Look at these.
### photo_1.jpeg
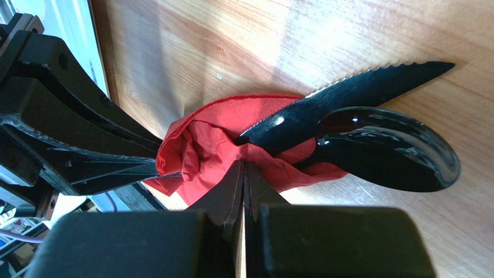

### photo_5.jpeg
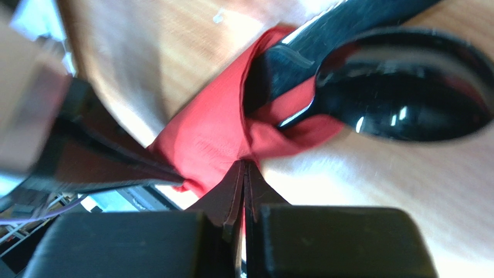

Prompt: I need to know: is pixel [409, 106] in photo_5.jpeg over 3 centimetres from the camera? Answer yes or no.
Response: yes

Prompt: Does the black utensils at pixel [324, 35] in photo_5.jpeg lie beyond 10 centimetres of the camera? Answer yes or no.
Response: no

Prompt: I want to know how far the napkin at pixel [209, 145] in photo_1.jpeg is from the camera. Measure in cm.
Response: Approximately 15.6 centimetres.

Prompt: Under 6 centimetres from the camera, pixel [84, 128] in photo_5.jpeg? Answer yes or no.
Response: no

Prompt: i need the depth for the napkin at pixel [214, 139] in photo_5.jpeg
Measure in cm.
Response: Looks like 13.8 centimetres.

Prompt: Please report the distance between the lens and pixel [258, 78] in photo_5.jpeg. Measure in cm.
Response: Its depth is about 11.0 centimetres.

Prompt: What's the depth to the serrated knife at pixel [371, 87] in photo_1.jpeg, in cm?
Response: Estimated at 8.7 centimetres.

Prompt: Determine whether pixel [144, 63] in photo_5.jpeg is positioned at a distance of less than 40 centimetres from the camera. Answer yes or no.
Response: yes

